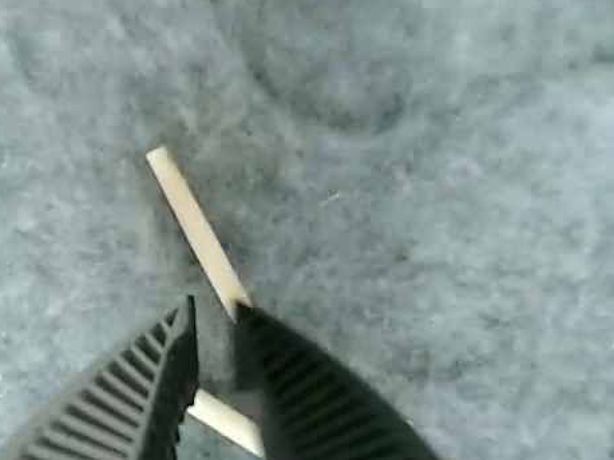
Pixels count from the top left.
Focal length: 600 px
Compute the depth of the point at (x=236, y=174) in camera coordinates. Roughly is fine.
About 131 millimetres
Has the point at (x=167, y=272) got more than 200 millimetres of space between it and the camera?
No
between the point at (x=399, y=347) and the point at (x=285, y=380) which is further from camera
The point at (x=399, y=347)
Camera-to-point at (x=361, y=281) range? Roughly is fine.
About 137 millimetres
